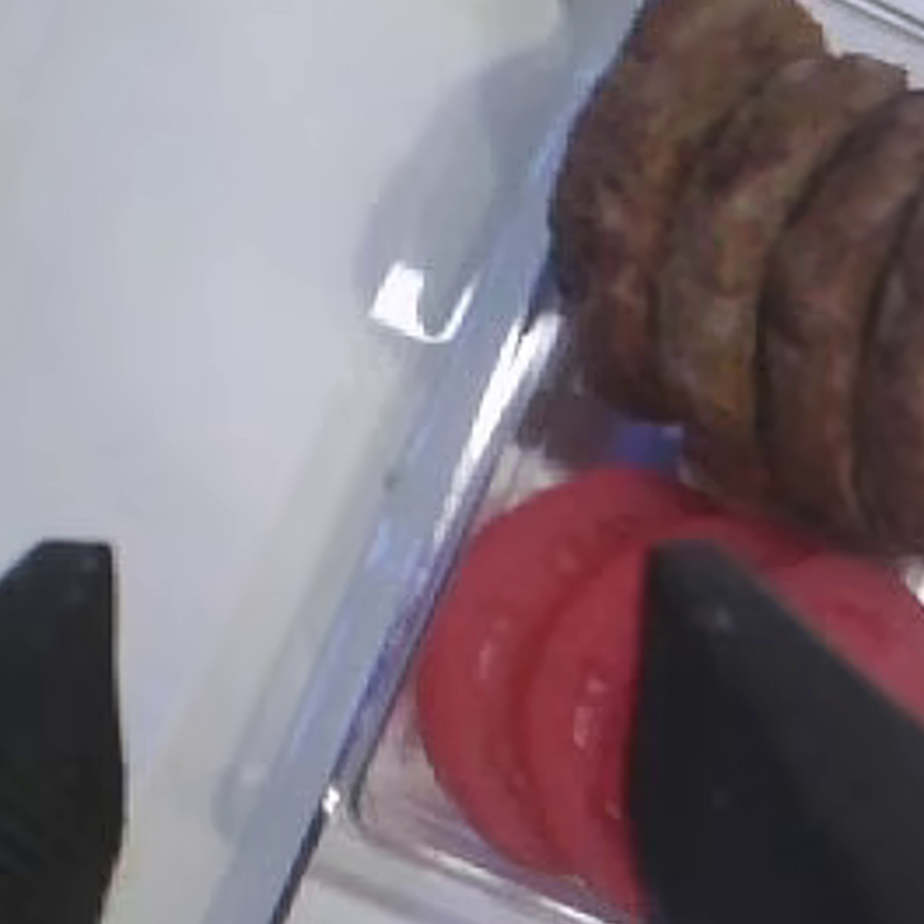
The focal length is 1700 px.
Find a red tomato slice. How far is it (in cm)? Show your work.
Location: (523, 565)
Edge pixels: (466, 815), (605, 467)
Apparent span = √((605 − 466)² + (815 − 467)²) = 375 px
Actual span ≈ 7.0 cm
Distance from the camera = focal length × actual span ÷ apparent span = 1700 × 7.0 ÷ 375 = 31.7 cm
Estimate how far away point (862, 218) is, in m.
0.31
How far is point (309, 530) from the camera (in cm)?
35.0
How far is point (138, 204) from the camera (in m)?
0.35
